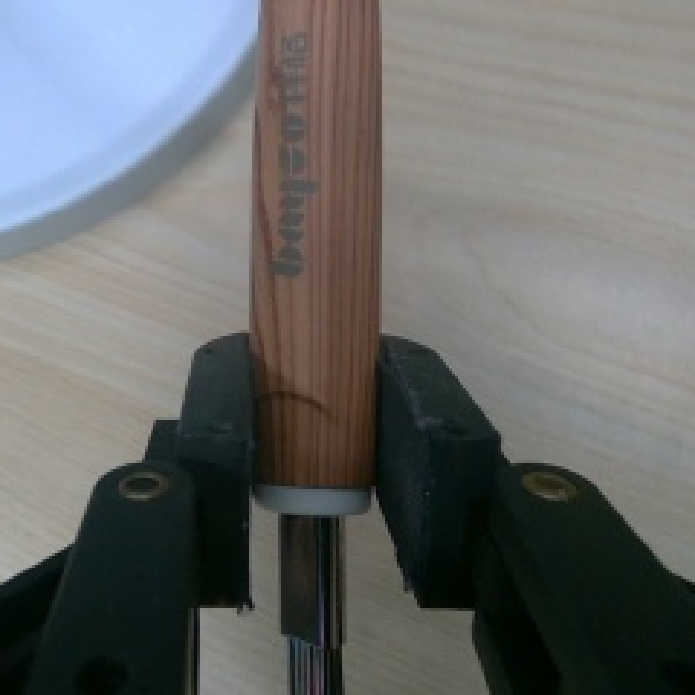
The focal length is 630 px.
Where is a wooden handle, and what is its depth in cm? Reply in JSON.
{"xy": [314, 302], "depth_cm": 8.6}
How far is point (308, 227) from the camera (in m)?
0.084
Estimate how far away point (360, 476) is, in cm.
8.9
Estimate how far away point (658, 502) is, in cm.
13.2
